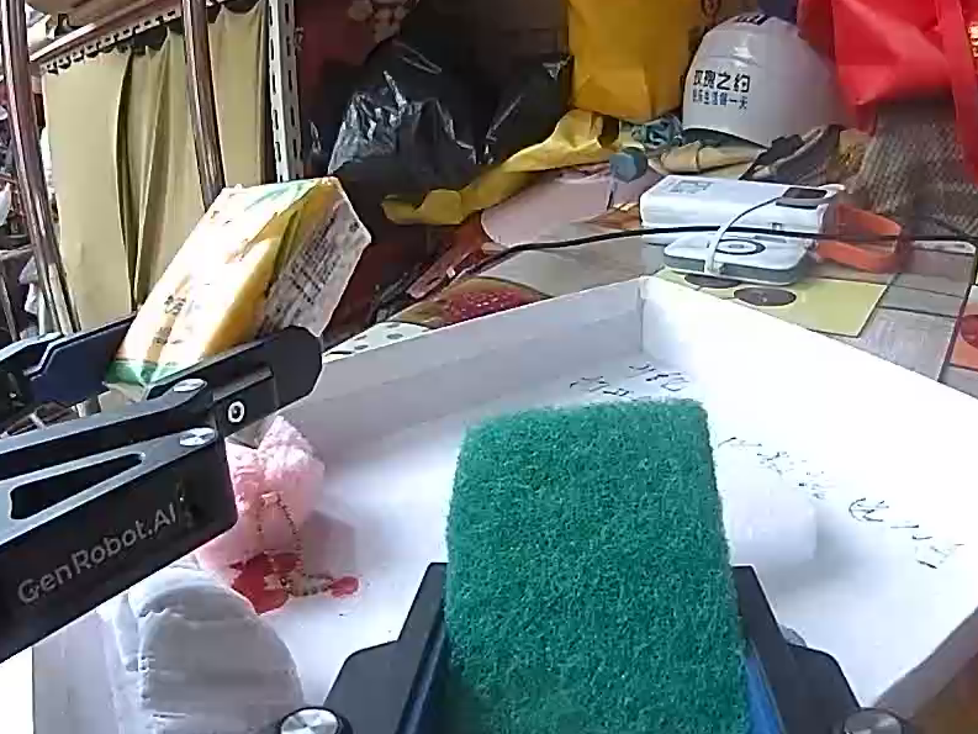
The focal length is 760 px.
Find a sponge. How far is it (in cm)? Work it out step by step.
Pixel: (588, 601)
Edge pixels: (446, 596), (733, 587)
Apparent size = sqrt((733 - 446)^2 + (596 - 587)^2) = 287 px
Real size: about 4.1 cm
Depth = focal length * real size / apparent size = 760 * 4.1 / 287 = 10.9 cm
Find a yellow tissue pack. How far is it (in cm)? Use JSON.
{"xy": [274, 257], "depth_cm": 18.4}
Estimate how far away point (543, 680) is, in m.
0.098
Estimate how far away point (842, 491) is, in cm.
28.2
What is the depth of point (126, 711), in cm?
18.8
